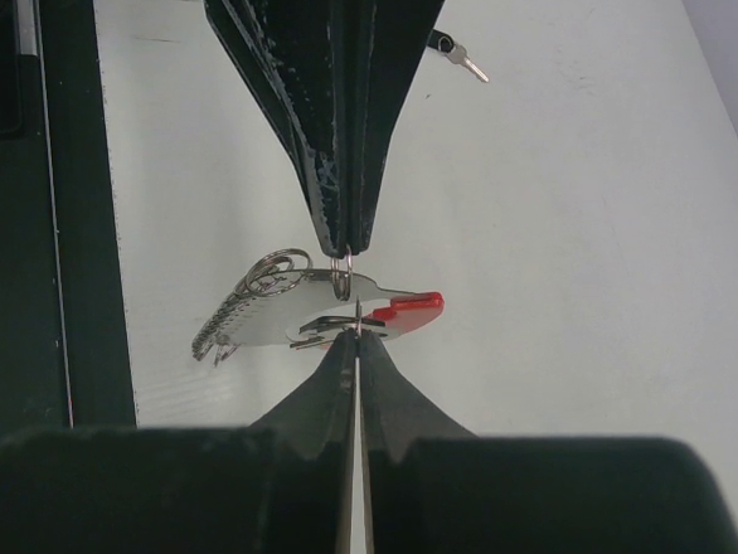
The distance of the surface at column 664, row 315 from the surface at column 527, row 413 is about 19.7 centimetres.
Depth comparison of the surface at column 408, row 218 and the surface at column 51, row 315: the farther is the surface at column 408, row 218.
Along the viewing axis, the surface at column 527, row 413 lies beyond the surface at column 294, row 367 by 5.5 centimetres.
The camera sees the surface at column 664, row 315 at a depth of 48.2 centimetres.
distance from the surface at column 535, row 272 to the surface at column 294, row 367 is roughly 23.4 centimetres
